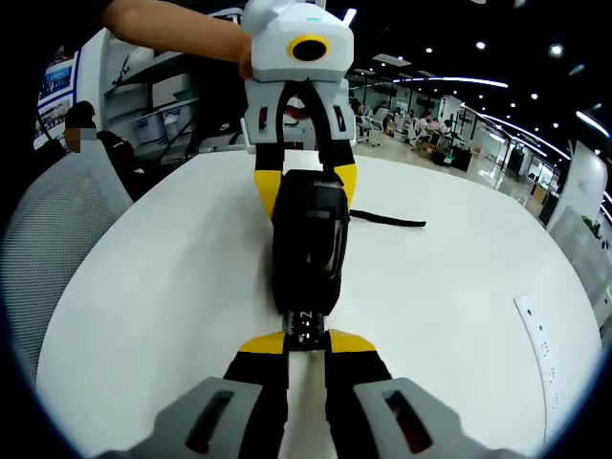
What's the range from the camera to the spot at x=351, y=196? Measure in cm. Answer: around 16.1 centimetres
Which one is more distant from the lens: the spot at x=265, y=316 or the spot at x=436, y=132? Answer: the spot at x=436, y=132
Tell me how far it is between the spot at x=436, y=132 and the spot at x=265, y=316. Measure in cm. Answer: around 516.0 centimetres
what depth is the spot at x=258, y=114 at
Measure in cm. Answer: around 13.6 centimetres
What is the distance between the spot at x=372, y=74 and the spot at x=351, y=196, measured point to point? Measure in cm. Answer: around 622.8 centimetres
